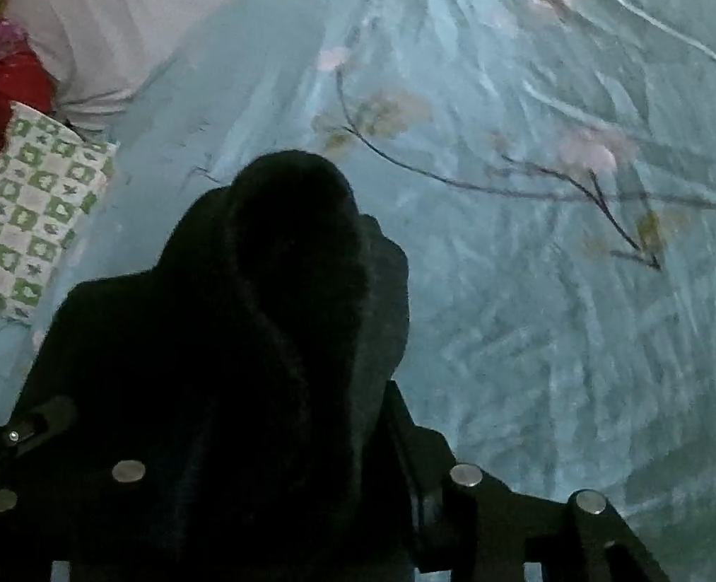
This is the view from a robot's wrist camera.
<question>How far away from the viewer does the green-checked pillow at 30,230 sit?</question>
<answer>20.4 inches</answer>
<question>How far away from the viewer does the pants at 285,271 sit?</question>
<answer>4.0 inches</answer>
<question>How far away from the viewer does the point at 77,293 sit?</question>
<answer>8.2 inches</answer>
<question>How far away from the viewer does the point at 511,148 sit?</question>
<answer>6.8 inches</answer>
